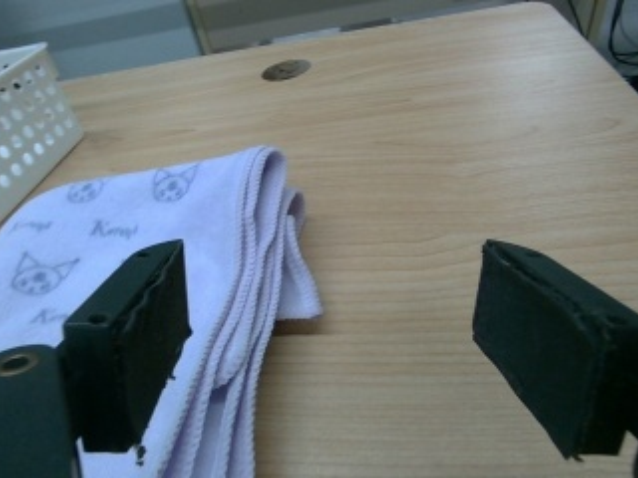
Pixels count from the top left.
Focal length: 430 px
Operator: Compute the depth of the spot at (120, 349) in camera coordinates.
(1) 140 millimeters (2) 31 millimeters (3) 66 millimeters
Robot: (3) 66 millimeters
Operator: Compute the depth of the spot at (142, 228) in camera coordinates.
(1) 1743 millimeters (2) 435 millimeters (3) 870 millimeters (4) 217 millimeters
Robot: (4) 217 millimeters
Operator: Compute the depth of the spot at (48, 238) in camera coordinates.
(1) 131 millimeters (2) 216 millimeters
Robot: (2) 216 millimeters
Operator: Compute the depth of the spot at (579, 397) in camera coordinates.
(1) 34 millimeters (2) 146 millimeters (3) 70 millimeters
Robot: (3) 70 millimeters
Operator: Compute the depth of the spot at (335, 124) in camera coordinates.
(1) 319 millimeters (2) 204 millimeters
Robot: (1) 319 millimeters
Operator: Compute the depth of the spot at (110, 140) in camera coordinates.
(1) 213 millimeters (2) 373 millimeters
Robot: (2) 373 millimeters
